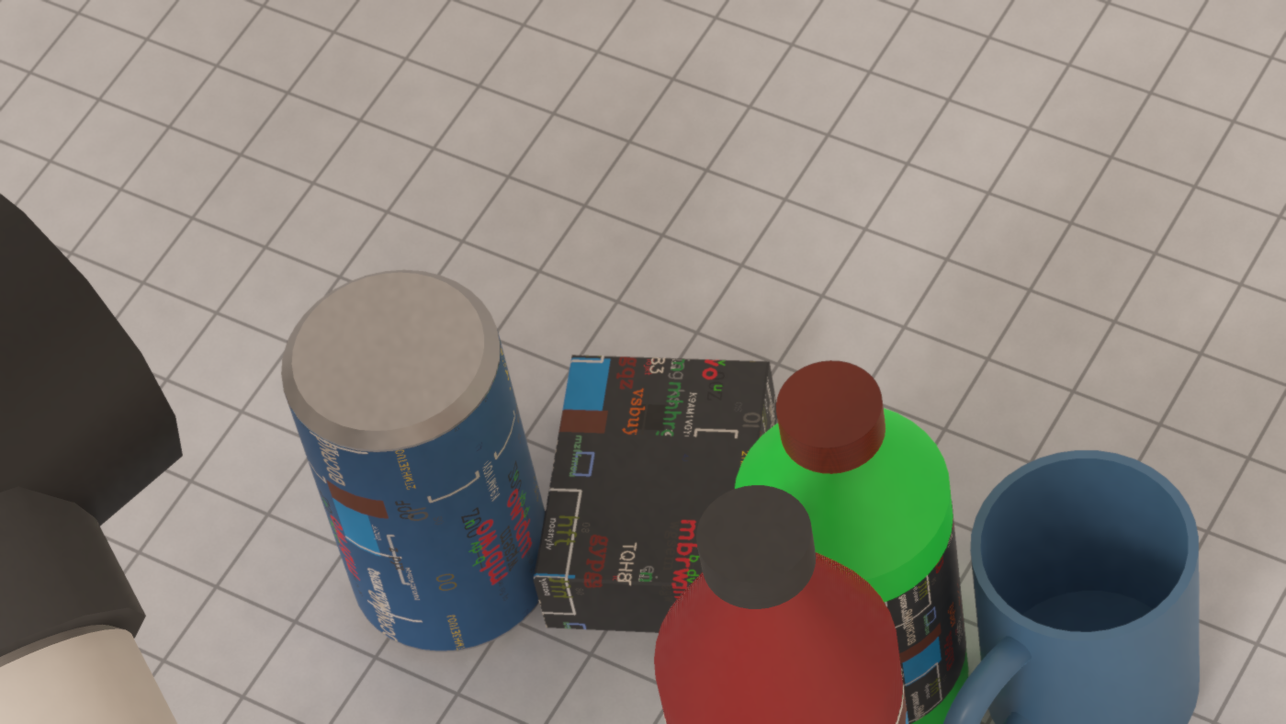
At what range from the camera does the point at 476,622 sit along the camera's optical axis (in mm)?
1176

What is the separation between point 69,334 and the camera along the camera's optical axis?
0.920m

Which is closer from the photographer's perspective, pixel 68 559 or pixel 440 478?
pixel 68 559

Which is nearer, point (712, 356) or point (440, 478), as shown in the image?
point (440, 478)

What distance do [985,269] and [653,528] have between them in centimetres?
16.1

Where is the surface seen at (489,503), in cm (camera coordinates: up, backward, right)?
(-4.3, -113.5, -4.7)

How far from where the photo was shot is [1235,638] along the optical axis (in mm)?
1159

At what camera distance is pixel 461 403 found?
1098 millimetres

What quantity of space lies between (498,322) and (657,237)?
6.2cm

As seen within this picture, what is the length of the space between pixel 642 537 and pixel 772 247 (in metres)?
0.143

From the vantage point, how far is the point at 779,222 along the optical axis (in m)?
1.276

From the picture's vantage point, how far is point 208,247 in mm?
1301

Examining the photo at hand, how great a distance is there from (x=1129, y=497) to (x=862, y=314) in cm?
15.7

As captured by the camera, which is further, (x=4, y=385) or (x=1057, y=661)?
(x=1057, y=661)

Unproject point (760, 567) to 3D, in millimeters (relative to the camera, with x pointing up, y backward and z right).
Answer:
(-53, -961, 30)

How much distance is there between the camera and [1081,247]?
125.4cm

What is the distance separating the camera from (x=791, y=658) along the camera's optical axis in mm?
982
